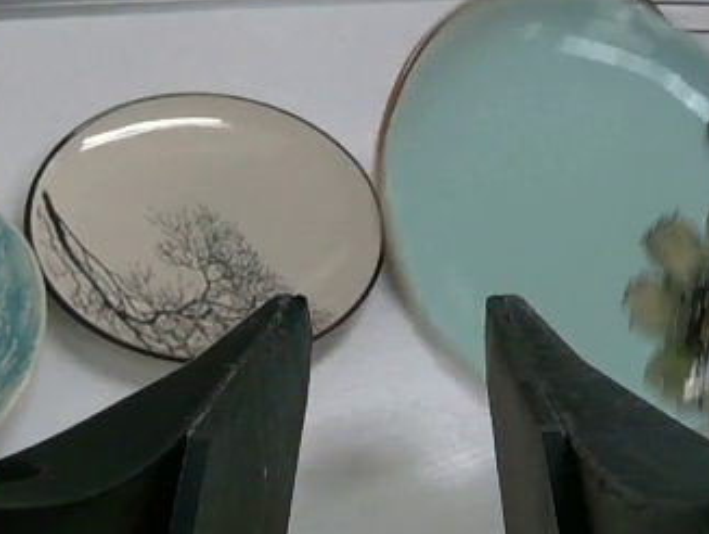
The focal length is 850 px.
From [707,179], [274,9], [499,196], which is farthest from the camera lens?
[274,9]

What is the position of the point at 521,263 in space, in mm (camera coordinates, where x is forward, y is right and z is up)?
(323, 64, 1)

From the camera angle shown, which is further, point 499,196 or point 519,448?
point 499,196

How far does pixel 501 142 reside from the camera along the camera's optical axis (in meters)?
0.333

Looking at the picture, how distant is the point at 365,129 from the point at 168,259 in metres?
0.190

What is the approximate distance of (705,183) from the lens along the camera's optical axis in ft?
1.185

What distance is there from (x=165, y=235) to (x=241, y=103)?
0.400ft

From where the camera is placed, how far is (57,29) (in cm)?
63.1

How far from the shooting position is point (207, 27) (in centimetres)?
66.9

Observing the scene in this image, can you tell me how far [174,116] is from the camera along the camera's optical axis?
23.41 inches

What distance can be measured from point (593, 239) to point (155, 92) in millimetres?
381

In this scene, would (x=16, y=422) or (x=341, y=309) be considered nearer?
(x=16, y=422)

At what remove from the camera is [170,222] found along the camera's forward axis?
0.541 m

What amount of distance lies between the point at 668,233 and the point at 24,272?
0.339 meters

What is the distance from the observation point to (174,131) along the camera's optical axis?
589 mm

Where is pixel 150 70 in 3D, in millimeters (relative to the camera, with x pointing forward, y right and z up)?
(623, -147, 143)

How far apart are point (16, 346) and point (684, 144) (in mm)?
345

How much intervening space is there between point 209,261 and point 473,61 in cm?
24.8

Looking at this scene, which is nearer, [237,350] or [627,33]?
[237,350]

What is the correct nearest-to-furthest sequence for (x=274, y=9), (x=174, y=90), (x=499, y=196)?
1. (x=499, y=196)
2. (x=174, y=90)
3. (x=274, y=9)

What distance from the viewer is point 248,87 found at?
24.94 inches

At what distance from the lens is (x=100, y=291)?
496mm

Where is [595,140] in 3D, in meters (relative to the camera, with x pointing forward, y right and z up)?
(0.349, 0.102, 0.054)
